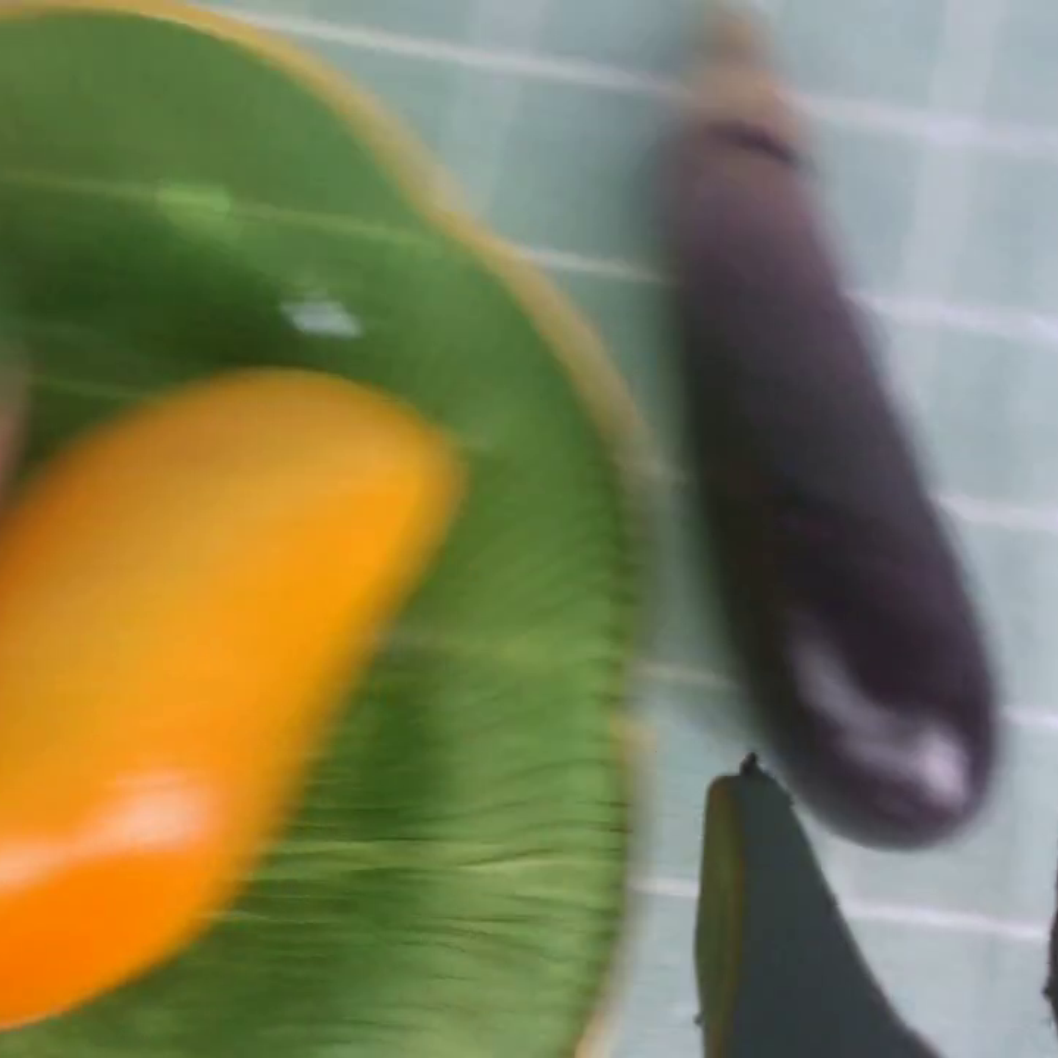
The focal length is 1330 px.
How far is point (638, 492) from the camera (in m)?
0.261
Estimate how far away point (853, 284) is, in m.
0.277
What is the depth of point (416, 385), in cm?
25.0
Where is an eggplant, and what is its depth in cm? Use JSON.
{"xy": [854, 629], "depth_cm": 23.3}
